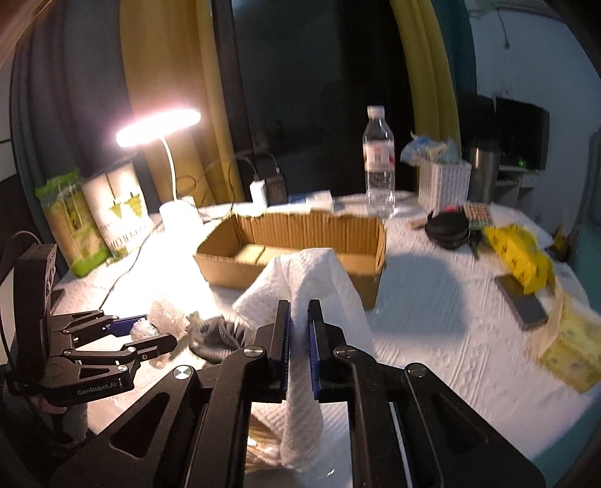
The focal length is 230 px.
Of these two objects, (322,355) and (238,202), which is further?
(238,202)

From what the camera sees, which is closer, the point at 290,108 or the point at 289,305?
the point at 289,305

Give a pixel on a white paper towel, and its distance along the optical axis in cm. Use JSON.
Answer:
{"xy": [304, 277], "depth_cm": 13.7}

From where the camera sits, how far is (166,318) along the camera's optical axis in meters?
0.18

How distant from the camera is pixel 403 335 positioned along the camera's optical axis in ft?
0.75

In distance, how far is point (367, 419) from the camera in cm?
4.4

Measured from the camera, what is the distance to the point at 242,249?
41.4 cm

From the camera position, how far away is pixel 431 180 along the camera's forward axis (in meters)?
0.41

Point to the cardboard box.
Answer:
[296,244]

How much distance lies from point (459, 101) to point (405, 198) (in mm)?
1106

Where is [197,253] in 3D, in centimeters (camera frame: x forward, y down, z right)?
(32.1, 1.3, -14.9)

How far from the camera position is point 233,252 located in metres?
0.41

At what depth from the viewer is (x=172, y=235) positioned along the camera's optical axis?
49.5cm

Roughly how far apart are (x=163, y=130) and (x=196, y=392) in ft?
1.38

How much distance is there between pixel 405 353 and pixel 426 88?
38.50 inches

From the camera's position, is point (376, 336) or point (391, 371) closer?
point (391, 371)

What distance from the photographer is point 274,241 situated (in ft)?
1.32

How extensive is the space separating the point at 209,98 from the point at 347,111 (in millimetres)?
555

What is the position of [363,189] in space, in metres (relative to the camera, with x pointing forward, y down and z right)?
(0.998, -0.254, 0.297)
